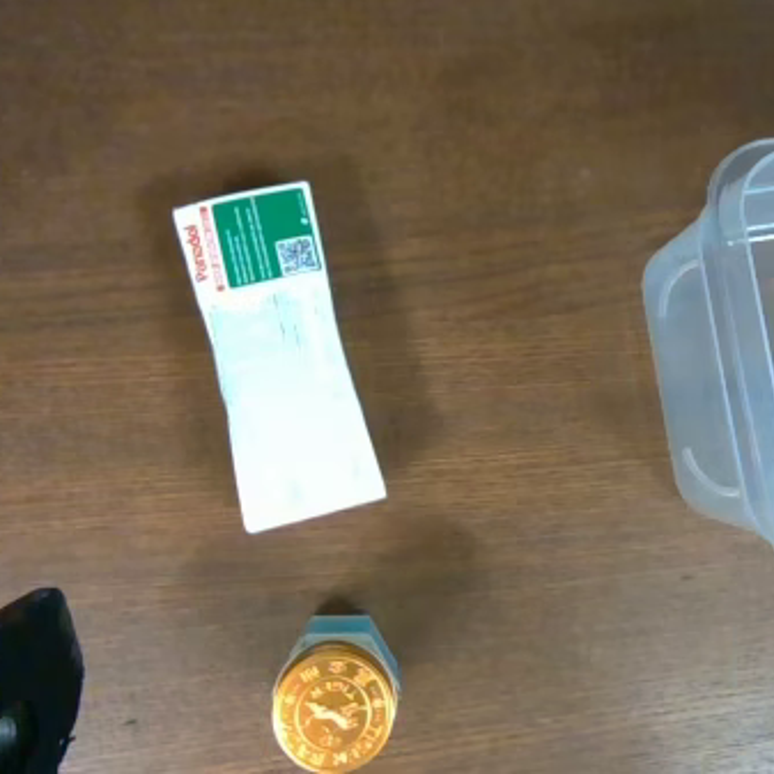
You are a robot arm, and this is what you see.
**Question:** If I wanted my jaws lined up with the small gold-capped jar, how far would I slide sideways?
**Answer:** Left 0.035 m.

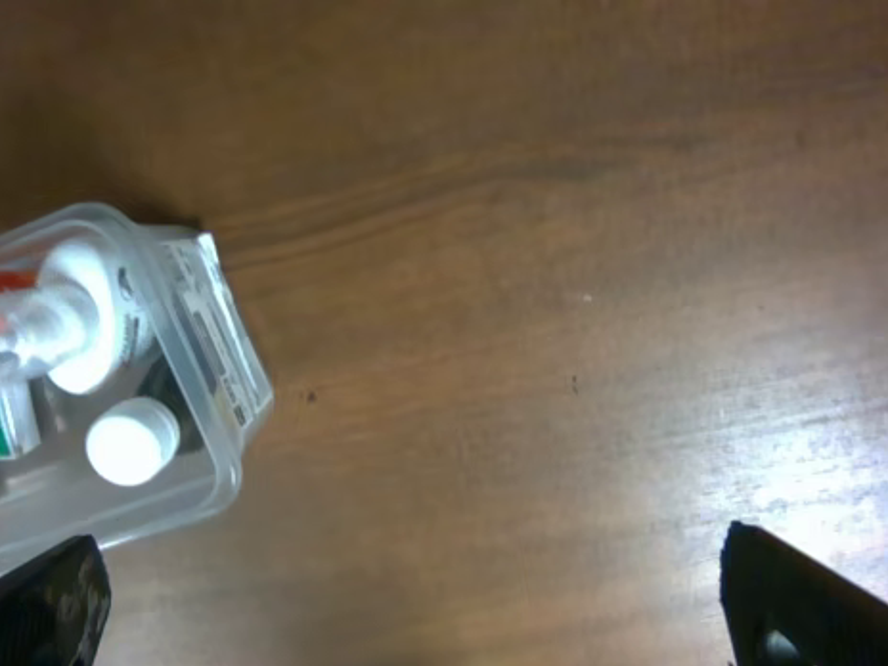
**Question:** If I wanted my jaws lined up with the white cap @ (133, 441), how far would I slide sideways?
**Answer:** Left 0.097 m.

